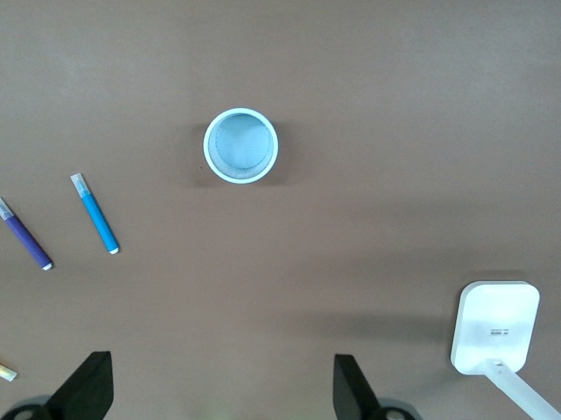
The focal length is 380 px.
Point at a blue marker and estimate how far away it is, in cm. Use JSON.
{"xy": [88, 200], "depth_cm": 57.0}
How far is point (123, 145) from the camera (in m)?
0.553
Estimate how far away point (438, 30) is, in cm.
50.6
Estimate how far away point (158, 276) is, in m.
0.609
